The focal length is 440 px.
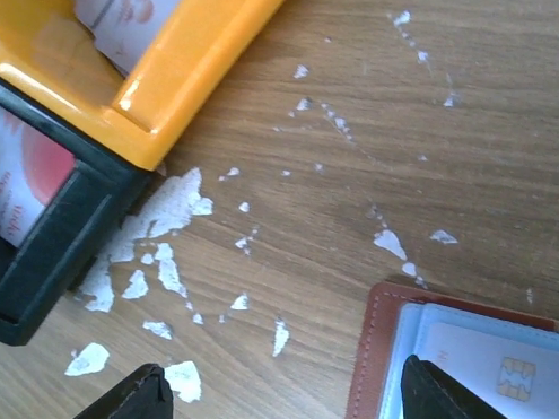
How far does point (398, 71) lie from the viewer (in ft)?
0.56

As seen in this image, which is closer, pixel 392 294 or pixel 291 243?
pixel 392 294

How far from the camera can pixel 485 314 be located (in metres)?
0.14

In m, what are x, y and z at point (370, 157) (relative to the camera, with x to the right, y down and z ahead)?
(0.035, -0.020, 0.170)

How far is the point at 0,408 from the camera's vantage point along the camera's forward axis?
27.2 cm

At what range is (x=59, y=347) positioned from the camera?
0.821 ft

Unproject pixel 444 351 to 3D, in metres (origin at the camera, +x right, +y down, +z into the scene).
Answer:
(0.052, 0.045, 0.135)

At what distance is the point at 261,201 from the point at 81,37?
131 mm

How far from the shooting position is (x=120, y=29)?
23.3cm

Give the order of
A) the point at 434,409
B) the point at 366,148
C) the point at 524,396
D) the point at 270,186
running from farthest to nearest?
1. the point at 270,186
2. the point at 366,148
3. the point at 524,396
4. the point at 434,409

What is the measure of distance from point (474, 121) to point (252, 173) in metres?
0.09

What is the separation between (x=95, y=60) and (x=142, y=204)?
0.07 meters

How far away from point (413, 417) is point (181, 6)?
159 mm

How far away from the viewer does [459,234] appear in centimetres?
14.9

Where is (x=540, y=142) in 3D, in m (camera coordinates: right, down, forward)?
(0.084, -0.021, 0.141)

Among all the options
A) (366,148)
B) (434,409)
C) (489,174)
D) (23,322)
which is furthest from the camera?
(23,322)

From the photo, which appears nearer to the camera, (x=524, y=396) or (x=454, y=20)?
(x=524, y=396)

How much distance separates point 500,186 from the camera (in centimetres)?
14.5

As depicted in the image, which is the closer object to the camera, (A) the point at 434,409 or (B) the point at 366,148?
(A) the point at 434,409

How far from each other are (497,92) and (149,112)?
0.429 feet

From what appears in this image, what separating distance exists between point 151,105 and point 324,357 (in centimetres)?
12.1

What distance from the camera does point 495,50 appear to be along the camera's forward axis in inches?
6.03

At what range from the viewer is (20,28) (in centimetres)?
18.8
